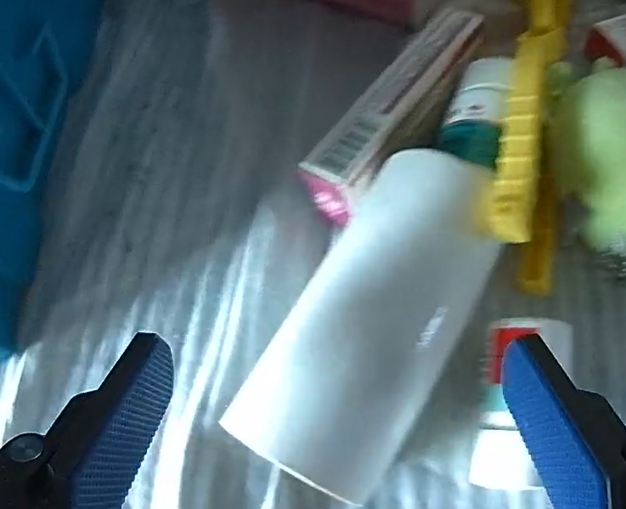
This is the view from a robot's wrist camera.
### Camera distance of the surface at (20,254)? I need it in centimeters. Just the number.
18.0

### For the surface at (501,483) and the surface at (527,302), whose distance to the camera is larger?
surface at (527,302)

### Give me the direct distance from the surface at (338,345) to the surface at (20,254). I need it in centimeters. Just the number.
13.0

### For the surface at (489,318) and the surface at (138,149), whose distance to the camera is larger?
surface at (138,149)

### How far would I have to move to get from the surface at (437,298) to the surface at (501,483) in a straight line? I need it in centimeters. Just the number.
5.7

